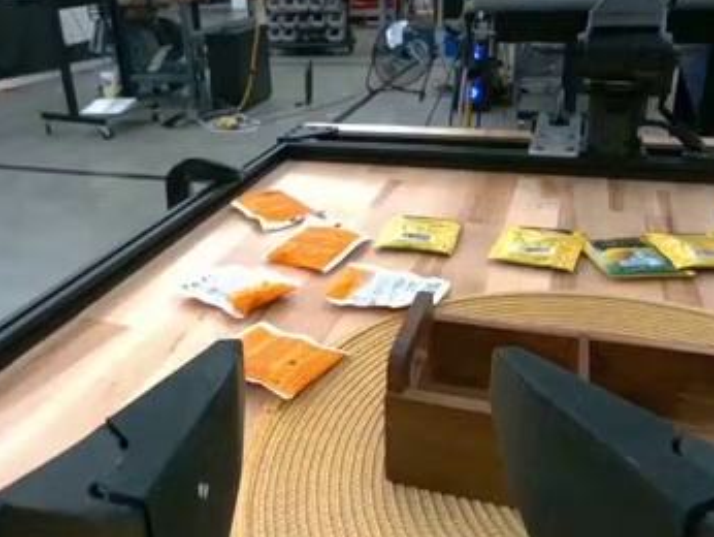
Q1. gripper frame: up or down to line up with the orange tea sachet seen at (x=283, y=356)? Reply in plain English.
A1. For pointing at the orange tea sachet seen at (x=283, y=356), the required vertical shift in the gripper's own frame is down.

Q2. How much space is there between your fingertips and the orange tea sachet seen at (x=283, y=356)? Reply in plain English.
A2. Measured from the fingertips, the orange tea sachet seen at (x=283, y=356) is 0.297m away.

